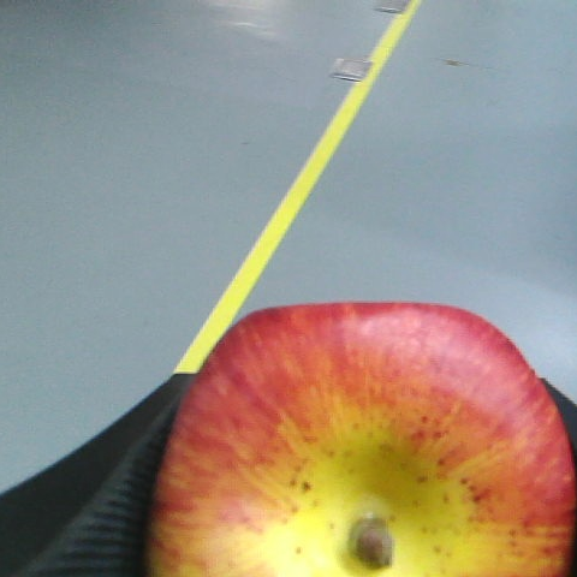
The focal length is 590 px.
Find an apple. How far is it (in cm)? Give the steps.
Pixel: (354, 439)
Opposite edges: (168, 439), (567, 439)
Size in the image = 567 − 168 = 399 px
True size ≈ 6.5 cm
Distance from the camera = focal length × true size / size in the image = 590 × 6.5 / 399 = 9.6 cm
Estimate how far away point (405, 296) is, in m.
1.388
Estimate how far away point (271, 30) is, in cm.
218.6
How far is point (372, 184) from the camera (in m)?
1.642
